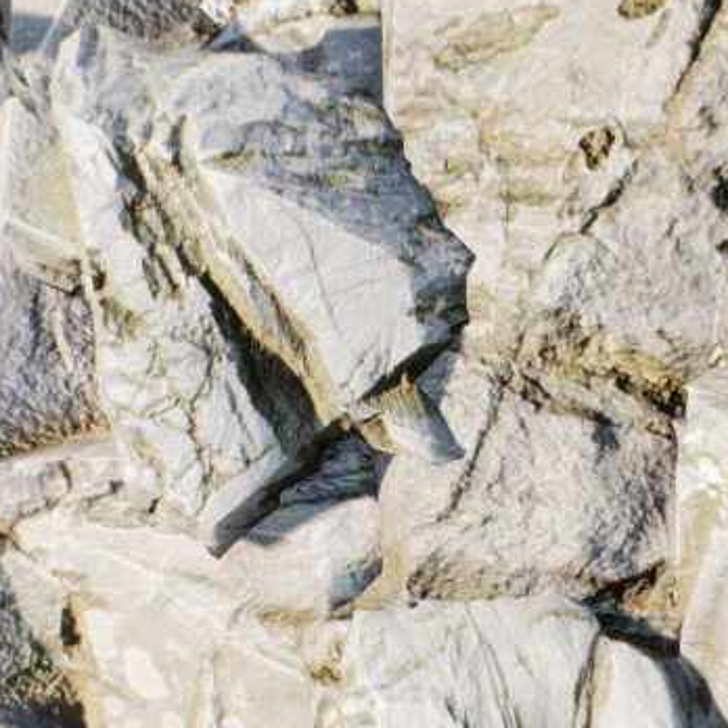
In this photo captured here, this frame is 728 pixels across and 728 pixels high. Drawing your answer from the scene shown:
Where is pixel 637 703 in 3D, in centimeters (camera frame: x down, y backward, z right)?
(373, -674, 300)

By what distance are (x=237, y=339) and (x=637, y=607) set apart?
5.62 m

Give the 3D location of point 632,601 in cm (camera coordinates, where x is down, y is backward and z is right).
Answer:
(276, -732, 312)

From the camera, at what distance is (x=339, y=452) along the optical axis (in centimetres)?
859

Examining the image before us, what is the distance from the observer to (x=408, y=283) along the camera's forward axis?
7.74 metres

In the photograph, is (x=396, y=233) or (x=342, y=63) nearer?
(x=396, y=233)

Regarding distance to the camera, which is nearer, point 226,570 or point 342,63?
point 226,570

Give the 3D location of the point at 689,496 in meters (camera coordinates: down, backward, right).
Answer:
(1.43, -6.86, 3.45)

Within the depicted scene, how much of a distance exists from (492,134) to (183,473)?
17.7ft

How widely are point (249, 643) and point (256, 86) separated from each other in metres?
7.06

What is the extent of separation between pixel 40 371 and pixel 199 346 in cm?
308

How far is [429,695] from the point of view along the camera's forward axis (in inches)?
286

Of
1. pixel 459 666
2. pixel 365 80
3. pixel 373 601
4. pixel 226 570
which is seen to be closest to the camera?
pixel 459 666

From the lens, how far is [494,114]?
8.29m

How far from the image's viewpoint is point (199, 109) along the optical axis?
846 centimetres

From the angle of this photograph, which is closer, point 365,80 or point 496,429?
point 496,429

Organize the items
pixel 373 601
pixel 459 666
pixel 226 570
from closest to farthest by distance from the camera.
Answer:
pixel 459 666 → pixel 373 601 → pixel 226 570

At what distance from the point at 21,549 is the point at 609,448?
804 cm

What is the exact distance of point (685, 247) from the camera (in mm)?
7398

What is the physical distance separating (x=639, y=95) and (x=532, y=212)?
59.9 inches

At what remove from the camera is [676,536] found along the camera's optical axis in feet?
23.1

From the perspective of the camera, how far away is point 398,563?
7.99 m

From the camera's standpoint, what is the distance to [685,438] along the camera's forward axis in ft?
23.2
